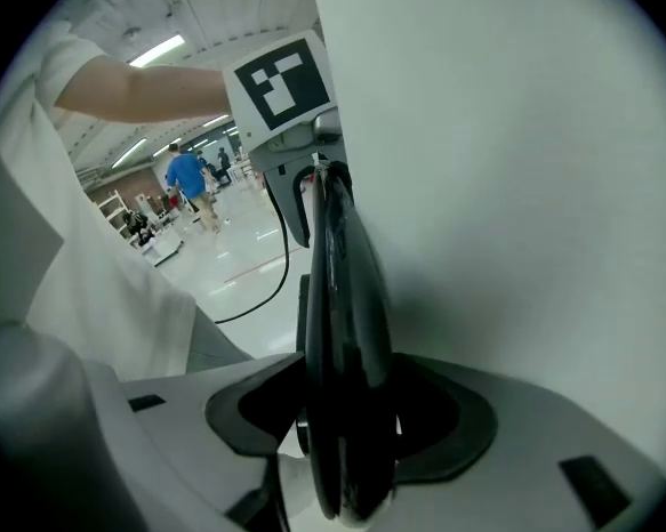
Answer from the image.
Is it the case that pixel 303,256 lies farther from the camera than pixel 213,227? True or false? False
Is it the case that pixel 299,257 lies farther from the camera than pixel 241,242? True or false? False
Is it the case that pixel 265,223 lies farther from the camera than pixel 261,292? True or false? True
How far into the scene is pixel 303,227, counting from the camera? Use feet. 0.6 feet
Between pixel 303,227 and pixel 241,242, how far is it? Use feet. 7.9 feet
Estimate the true distance between pixel 265,223 and pixel 303,256. Use feet. 4.0 feet
How far off is pixel 299,257 from pixel 213,227? Use feet. 8.2 feet
